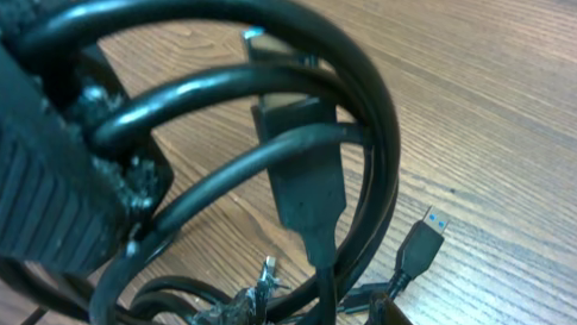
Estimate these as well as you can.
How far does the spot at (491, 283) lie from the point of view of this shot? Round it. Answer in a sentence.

The estimated depth of the spot at (491, 283) from the camera is 27cm.

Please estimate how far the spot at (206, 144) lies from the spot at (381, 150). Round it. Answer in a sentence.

A string stretched from the spot at (206, 144) to the spot at (381, 150) would measure 32cm.

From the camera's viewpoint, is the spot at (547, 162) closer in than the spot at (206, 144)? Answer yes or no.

Yes.

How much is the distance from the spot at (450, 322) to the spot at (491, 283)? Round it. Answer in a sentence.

Measured point to point, the spot at (450, 322) and the spot at (491, 283) are 4cm apart.

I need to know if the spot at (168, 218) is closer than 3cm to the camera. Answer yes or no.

No.

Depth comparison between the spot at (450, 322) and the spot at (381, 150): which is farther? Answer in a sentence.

For the spot at (450, 322) versus the spot at (381, 150), the deeper object is the spot at (450, 322).

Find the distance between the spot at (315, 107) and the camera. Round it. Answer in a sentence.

The range from the camera to the spot at (315, 107) is 7cm.

